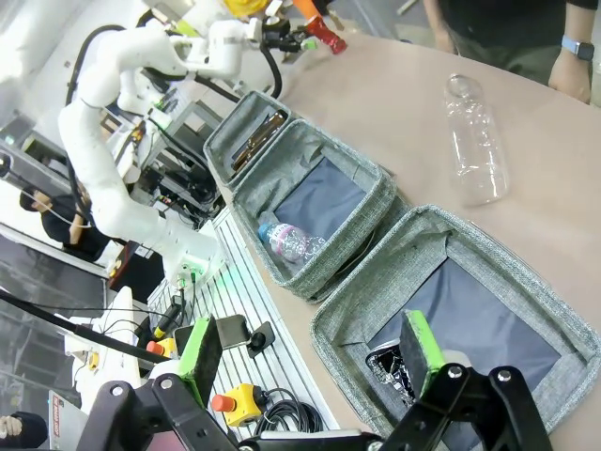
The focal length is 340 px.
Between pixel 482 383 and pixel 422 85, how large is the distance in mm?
644

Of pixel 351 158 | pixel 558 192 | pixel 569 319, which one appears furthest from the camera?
pixel 351 158

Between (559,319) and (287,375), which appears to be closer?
(559,319)

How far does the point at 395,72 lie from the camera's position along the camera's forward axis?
675 mm

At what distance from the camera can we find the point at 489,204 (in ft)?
1.375

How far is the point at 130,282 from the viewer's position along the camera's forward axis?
2.230m

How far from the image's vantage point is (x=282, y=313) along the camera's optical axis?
57.3 cm

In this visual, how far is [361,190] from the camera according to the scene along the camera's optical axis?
57.7cm

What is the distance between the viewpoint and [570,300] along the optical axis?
0.296m

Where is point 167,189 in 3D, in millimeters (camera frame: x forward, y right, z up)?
(2553, -1064, 342)

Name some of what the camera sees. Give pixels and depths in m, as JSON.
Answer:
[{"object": "dark can", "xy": [387, 368], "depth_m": 0.361}]

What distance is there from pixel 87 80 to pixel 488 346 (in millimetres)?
914

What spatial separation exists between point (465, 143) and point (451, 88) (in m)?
0.142

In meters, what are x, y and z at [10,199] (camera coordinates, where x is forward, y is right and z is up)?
(2.497, -2.913, 0.328)

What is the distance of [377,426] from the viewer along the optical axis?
1.013 ft

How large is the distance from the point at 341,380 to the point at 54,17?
586.6 centimetres

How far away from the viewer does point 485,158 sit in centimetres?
45.1

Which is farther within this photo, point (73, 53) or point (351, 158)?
point (73, 53)
